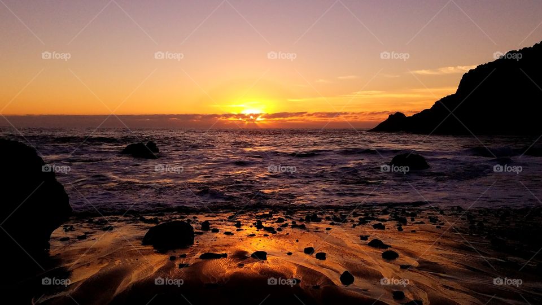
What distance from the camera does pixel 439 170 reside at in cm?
2023

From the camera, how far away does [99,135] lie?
60406 mm

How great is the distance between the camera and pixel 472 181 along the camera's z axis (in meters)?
16.4

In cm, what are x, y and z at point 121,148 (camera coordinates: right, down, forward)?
(-1798, -51, 3628)

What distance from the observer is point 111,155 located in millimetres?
28766

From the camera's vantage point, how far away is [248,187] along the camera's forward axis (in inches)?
593

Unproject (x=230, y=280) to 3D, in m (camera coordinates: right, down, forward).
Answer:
(-0.65, 2.05, 4.84)

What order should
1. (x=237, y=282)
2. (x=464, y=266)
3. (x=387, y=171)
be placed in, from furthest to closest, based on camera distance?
(x=387, y=171), (x=464, y=266), (x=237, y=282)

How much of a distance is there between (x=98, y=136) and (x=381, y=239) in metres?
62.3

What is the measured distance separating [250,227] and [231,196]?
462 centimetres

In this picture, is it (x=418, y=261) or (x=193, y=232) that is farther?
(x=193, y=232)

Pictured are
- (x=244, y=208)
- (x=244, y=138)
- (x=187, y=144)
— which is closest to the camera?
(x=244, y=208)

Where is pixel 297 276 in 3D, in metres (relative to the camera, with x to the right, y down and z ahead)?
(0.44, 2.07, 5.06)

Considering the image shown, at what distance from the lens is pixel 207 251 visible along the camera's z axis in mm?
6281

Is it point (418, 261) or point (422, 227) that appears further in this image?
point (422, 227)

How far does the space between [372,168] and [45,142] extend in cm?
4544

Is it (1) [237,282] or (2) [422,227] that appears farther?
(2) [422,227]

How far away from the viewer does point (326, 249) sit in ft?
21.5

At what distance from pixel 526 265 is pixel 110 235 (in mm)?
9007

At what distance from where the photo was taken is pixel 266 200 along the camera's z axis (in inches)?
497

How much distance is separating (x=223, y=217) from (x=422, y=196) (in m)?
8.60

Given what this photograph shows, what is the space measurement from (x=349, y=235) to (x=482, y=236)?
3.25 metres

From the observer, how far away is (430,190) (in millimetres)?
14445
